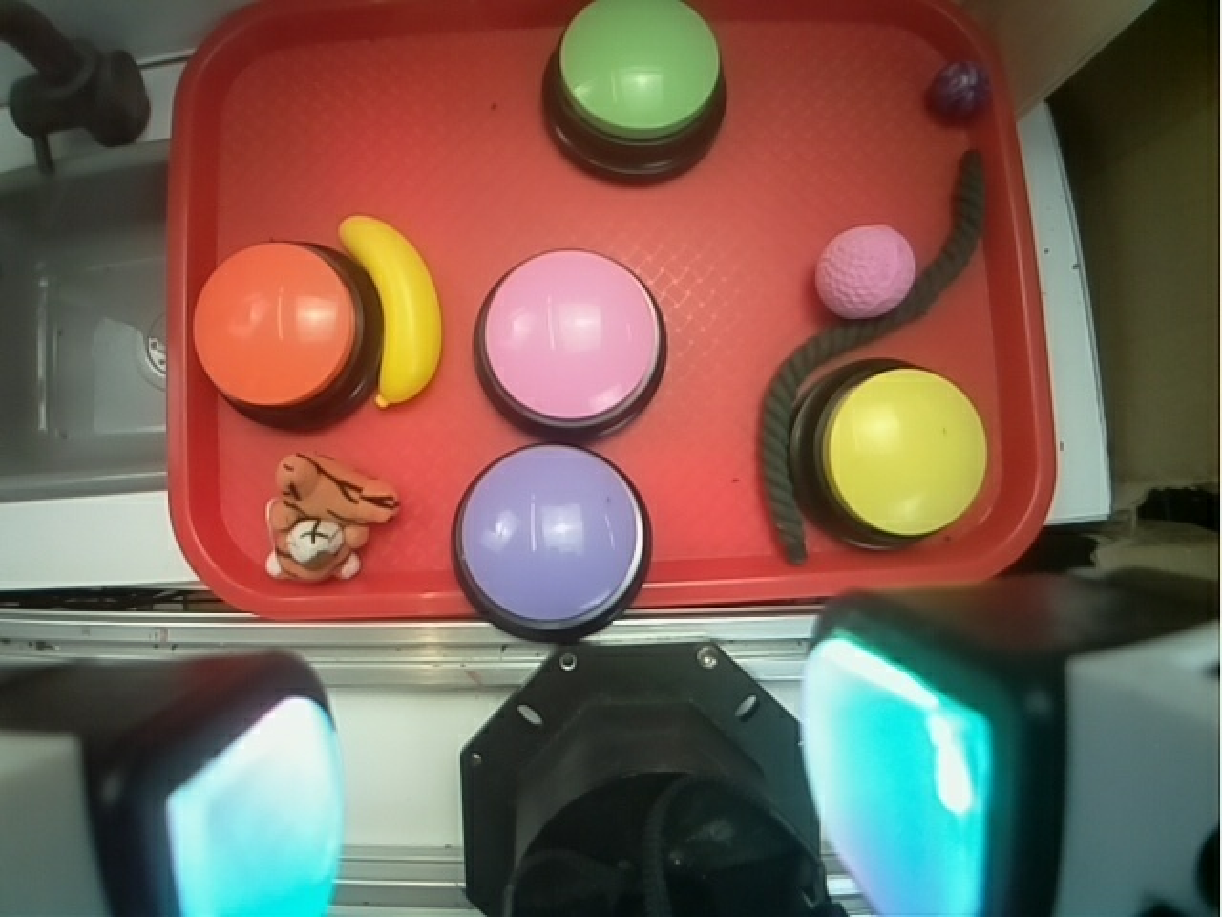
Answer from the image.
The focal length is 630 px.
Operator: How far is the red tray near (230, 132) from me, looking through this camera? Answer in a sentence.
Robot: The depth of the red tray near (230, 132) is 29.9 centimeters.
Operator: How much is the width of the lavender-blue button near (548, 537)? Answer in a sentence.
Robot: Edge to edge, the lavender-blue button near (548, 537) spans 7.8 centimeters.
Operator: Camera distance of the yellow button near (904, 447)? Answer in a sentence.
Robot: Relative to the camera, the yellow button near (904, 447) sits at a depth of 25.7 centimeters.
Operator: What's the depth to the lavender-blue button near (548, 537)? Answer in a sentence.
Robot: In camera coordinates, the lavender-blue button near (548, 537) has a depth of 25.4 centimeters.
